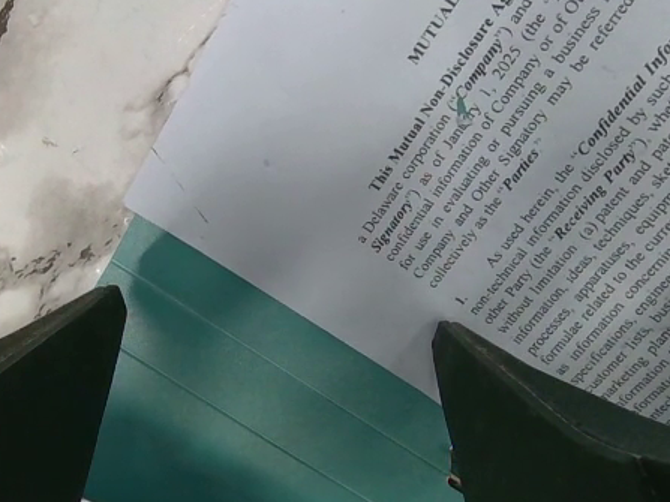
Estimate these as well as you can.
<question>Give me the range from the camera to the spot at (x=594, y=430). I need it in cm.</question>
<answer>8.2</answer>
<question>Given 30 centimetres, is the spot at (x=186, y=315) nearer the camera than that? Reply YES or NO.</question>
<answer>YES</answer>
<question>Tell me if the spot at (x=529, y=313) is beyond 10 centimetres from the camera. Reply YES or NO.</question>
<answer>YES</answer>
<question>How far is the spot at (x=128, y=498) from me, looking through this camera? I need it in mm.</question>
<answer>175</answer>
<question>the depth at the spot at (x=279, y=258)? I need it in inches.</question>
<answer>6.0</answer>
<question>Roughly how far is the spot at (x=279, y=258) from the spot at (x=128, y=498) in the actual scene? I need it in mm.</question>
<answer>93</answer>
